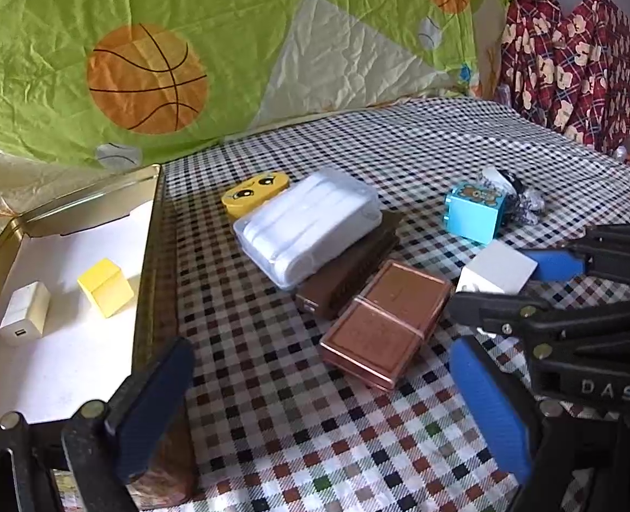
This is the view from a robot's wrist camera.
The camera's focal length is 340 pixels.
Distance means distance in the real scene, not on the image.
distance from the point at 561,254 to the point at 522,151 is roughly 0.301 meters
Between the point at 235,387 and the point at 152,430, the nearer to the camera turns out to be the point at 152,430.
The point at 290,270 is at a depth of 0.176 meters.
